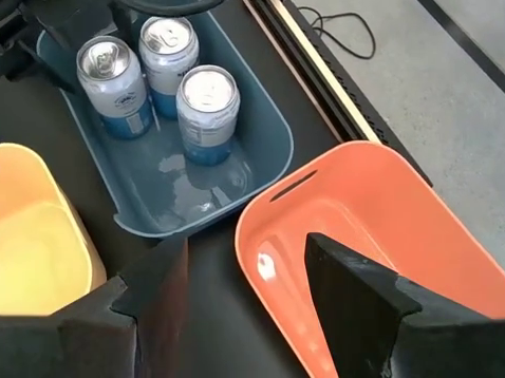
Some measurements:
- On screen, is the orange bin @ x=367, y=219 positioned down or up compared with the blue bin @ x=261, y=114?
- Down
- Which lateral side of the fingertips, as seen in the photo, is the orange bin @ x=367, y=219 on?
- Right
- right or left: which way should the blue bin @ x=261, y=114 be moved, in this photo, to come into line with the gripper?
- Left
